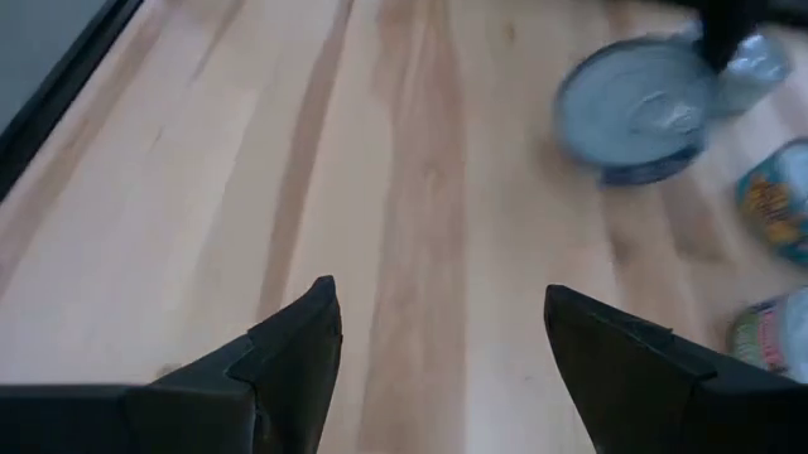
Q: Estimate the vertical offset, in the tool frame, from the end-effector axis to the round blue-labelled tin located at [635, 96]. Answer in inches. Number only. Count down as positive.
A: -1.8
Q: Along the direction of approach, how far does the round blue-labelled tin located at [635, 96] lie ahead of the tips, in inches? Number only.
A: 5.4
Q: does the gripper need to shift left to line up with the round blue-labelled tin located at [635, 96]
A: Nope.
